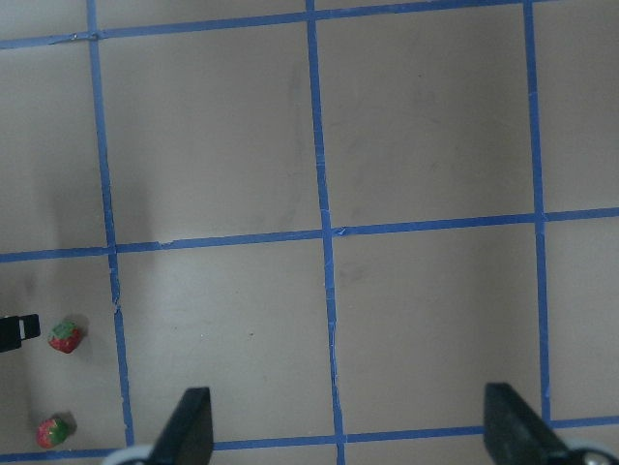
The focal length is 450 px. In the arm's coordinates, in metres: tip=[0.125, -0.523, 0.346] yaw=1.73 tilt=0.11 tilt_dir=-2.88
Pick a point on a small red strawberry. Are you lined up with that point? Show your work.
Small red strawberry: pixel (65, 336)
Spot straight below the gripper: (329, 286)
Error right in the image: about -0.293 m
Error up in the image: about -0.048 m
Image right, in the arm's axes = (cos(yaw), sin(yaw)) = (cos(1.73), sin(1.73)) = (-0.159, 0.987)
Image up, in the arm's axes = (-sin(yaw), cos(yaw)) = (-0.987, -0.159)
Move = error right * image right + error up * image up = -0.293 * (-0.159, 0.987) + (-0.048) * (-0.987, -0.159) = (0.094, -0.282) m
New position = tip + move = (0.125, -0.523) + (0.094, -0.282) = (0.219, -0.805) m
Length of the move = sqrt(0.094^2 + (-0.282)^2) = 0.297 m
Lined up (within 0.02 m)? 0.297 >= 0.02, so no
